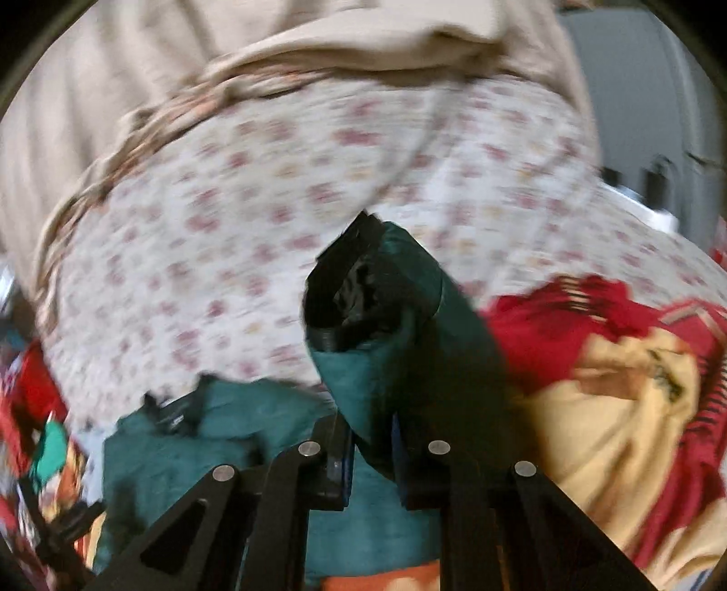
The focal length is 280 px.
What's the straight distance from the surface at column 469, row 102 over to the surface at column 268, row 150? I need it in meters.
Roughly 0.298 m.

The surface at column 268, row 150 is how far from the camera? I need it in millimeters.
Somewhere near 316 mm.

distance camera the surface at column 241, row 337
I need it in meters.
The depth is 0.380 m.

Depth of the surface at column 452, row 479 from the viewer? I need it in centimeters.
Maybe 6.0 cm.

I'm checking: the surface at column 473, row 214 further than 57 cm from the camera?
No

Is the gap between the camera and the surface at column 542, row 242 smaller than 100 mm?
No

